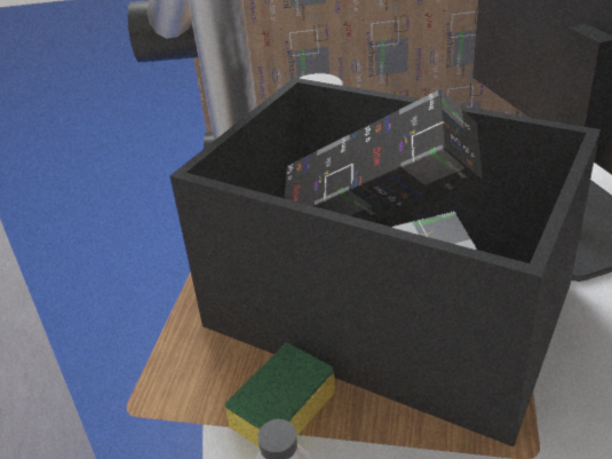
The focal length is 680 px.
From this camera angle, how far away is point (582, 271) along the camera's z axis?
85.1cm

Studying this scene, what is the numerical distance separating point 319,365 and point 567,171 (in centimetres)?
34.8

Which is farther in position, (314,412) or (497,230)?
(497,230)

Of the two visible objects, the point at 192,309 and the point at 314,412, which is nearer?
the point at 314,412

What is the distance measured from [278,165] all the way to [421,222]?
215mm

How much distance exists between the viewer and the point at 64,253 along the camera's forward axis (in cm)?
251.0

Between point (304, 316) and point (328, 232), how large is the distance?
0.128m

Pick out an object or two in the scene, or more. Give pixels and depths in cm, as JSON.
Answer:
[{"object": "sponge", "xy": [281, 393], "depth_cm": 69.8}, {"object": "box", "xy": [391, 163], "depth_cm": 64.2}]

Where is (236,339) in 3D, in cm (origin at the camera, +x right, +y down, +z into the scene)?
(-8.3, 13.1, 81.5)

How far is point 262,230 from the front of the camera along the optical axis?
67.9cm

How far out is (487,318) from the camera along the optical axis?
59.6 cm

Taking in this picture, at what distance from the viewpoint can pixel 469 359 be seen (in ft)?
2.087

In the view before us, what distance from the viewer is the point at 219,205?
0.691m

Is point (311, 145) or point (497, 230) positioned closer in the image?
point (497, 230)

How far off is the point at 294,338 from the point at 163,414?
0.162 meters

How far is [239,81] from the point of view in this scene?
85.5 centimetres

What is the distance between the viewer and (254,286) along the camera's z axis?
0.739 meters

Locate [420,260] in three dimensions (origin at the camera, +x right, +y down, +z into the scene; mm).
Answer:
(100, 27, 596)
